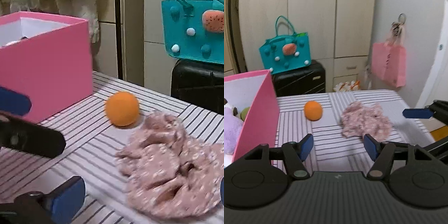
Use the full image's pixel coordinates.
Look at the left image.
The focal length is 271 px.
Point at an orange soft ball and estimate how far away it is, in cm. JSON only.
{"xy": [122, 108], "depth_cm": 30.8}
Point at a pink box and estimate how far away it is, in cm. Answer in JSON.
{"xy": [40, 72], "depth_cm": 30.0}
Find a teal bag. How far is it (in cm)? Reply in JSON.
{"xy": [214, 31], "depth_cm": 74.7}
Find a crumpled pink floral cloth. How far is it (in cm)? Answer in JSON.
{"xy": [174, 177], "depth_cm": 20.7}
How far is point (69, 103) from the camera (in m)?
0.357
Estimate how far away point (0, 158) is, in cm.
26.7
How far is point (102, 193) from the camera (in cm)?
23.5
